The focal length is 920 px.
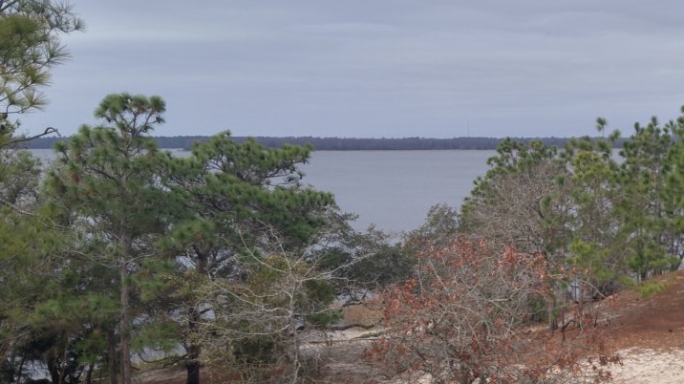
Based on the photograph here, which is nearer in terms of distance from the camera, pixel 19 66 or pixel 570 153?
pixel 19 66

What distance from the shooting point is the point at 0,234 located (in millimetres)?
9824

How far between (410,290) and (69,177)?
11592 millimetres

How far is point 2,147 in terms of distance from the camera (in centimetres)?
877

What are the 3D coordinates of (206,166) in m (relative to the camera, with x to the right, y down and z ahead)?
(-3.12, -0.58, 21.82)

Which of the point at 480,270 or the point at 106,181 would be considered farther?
the point at 106,181

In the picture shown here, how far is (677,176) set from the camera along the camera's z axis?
62.7 feet

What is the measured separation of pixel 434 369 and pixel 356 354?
44.1ft

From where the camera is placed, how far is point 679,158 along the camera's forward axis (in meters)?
19.3

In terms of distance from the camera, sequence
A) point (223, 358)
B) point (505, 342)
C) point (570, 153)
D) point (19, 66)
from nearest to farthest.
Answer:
point (19, 66) → point (505, 342) → point (223, 358) → point (570, 153)

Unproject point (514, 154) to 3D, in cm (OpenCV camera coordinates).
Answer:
(557, -122, 2924)

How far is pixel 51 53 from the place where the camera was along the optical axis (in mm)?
6723

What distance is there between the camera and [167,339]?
19262 mm

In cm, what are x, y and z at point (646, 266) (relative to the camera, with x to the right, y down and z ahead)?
(668, 162, 1956)

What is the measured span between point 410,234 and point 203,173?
8.57m

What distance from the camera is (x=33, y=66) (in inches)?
266

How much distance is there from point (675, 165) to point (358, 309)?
45.6ft

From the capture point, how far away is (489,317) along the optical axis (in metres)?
10.2

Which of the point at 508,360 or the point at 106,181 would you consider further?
the point at 106,181

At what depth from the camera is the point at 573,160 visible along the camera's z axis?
23875mm

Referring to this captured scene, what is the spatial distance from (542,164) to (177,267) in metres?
11.6

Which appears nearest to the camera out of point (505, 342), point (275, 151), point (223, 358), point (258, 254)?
point (505, 342)

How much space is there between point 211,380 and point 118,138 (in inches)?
215
